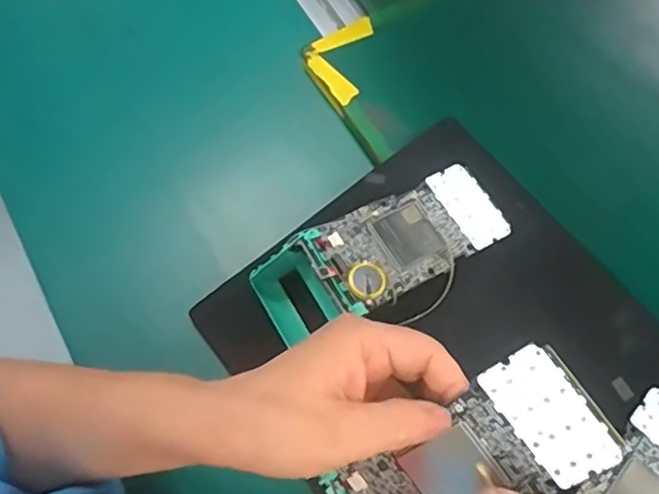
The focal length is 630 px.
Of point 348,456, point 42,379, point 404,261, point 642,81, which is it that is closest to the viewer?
point 348,456

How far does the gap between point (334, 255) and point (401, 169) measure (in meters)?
0.10

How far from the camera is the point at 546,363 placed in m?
0.27

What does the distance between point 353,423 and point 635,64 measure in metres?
0.54

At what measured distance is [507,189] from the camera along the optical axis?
17.95 inches

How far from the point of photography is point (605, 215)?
2.224 feet

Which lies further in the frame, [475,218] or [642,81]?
[642,81]

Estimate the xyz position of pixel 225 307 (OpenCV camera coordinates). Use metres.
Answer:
(-0.076, 0.045, 0.461)

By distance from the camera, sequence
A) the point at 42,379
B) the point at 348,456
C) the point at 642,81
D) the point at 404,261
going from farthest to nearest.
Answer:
the point at 642,81
the point at 404,261
the point at 42,379
the point at 348,456

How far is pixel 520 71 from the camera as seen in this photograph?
0.65 meters

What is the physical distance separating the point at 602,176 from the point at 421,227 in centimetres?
33.9

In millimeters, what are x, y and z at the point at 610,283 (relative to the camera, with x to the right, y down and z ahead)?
(193, 25, 421)

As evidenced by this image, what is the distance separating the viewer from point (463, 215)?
1.458ft

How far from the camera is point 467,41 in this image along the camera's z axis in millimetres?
633

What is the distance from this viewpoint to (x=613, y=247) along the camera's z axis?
67.6 cm

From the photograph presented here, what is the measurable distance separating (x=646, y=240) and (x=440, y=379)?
1.563 ft

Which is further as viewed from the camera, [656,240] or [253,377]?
[656,240]

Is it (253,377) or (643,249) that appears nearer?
(253,377)

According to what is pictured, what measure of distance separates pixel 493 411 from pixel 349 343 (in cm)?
7.4

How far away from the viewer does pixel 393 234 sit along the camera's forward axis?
16.80 inches

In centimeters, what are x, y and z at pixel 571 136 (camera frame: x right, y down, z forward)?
(26.1, -11.8, 66.9)

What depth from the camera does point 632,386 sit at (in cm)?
39.7
